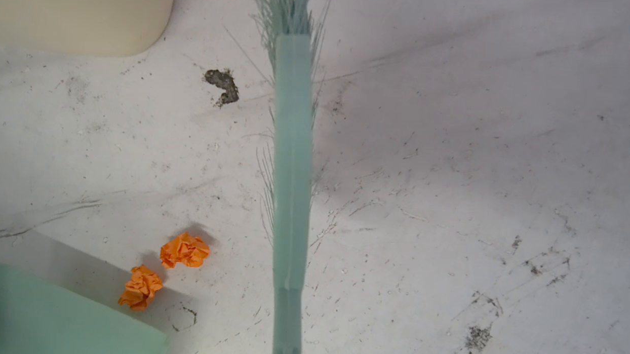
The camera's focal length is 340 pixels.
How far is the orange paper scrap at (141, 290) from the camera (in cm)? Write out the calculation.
True size ≈ 3.2 cm
Edges: (133, 310), (150, 270)
Size in pixels = √((150 - 133)² + (310 - 270)²) = 43 px
Depth = focal length · true size / size in pixels = 340 · 3.2 / 43 = 25.3 cm
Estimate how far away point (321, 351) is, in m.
0.250
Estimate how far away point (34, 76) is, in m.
0.280
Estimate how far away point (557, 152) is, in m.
0.236
